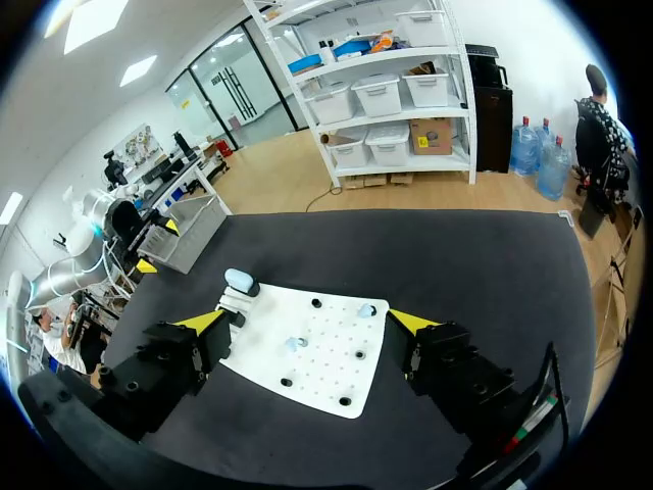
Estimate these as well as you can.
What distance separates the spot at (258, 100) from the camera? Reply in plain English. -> The camera is separated from the spot at (258, 100) by 318.4 centimetres.
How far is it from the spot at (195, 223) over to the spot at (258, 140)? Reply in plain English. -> The estimated distance from the spot at (258, 140) to the spot at (195, 223) is 394.8 centimetres.
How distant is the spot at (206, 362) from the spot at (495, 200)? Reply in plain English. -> The spot at (495, 200) and the spot at (206, 362) are 168.3 centimetres apart.
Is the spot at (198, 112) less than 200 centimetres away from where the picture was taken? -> No
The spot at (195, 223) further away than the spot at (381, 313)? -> Yes
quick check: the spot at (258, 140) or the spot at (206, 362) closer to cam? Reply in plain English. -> Out of the spot at (258, 140) and the spot at (206, 362), closest to the camera is the spot at (206, 362).
